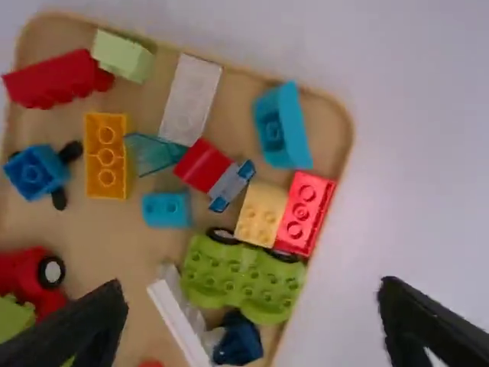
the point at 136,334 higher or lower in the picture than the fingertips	lower
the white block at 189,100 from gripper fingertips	17.4 cm
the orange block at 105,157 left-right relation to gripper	left
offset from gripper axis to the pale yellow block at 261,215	0.8 cm to the right / 5.2 cm down
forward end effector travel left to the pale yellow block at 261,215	13.3 cm
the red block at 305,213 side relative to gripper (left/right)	right
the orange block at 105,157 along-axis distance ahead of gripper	14.7 cm
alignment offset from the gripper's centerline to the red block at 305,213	4.3 cm to the right / 5.4 cm down
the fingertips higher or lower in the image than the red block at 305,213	lower
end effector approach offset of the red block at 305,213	13.8 cm
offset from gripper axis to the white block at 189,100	4.7 cm to the left / 3.1 cm up
